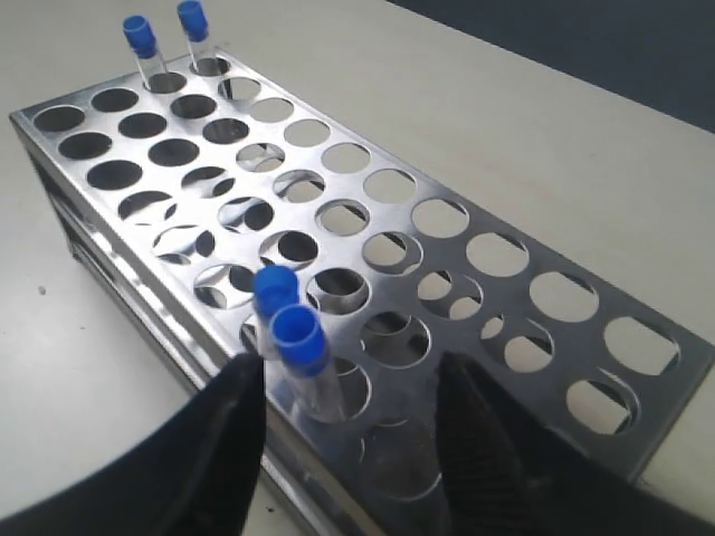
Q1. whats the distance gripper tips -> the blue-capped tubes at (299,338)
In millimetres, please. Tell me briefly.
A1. The distance separating the blue-capped tubes at (299,338) from the fingertips is 18 mm.

